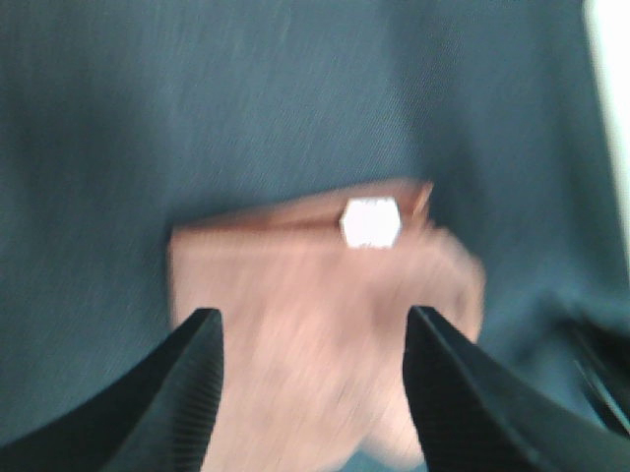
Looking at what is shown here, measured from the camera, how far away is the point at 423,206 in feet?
1.018

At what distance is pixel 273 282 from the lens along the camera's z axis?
9.76 inches

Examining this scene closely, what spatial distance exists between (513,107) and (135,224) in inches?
11.29

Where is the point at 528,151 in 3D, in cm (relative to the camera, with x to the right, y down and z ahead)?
(16.4, -4.8, 37.4)

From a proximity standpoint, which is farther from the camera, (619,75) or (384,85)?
(619,75)

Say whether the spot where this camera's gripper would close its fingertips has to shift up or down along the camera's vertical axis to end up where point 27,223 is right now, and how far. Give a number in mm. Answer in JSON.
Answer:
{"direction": "up", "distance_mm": 28}

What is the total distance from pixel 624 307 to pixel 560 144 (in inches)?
6.50

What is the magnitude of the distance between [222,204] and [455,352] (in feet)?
0.543

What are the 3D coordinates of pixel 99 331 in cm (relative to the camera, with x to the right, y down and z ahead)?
(-9.0, 5.0, 20.7)

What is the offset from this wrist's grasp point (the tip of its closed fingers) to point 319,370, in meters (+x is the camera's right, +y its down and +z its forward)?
(0.003, 0.053, 0.144)

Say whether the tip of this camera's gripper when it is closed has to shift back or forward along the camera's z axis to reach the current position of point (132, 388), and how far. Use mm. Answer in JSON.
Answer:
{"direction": "back", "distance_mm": 40}

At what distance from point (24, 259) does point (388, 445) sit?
21.9 centimetres

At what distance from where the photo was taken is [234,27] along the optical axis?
0.248m

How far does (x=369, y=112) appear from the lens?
29.2 cm

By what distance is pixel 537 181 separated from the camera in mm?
379

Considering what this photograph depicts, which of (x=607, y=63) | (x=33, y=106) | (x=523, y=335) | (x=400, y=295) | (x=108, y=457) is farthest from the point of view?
(x=607, y=63)

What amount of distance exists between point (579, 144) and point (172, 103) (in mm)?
343

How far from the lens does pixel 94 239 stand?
20.8cm

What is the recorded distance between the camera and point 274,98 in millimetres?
258

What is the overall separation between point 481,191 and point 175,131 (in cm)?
21.8

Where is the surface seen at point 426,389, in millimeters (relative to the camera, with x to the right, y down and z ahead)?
(24, 37, 103)

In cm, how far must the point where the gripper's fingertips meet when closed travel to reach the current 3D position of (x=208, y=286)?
12.3

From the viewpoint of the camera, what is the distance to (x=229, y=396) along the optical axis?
23.7cm

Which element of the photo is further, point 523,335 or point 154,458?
point 523,335

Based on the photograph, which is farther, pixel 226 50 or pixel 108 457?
pixel 226 50

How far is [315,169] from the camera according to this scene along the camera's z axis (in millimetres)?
270

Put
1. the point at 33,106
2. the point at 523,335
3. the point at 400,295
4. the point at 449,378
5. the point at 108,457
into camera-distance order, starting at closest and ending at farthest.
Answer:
1. the point at 108,457
2. the point at 449,378
3. the point at 33,106
4. the point at 400,295
5. the point at 523,335
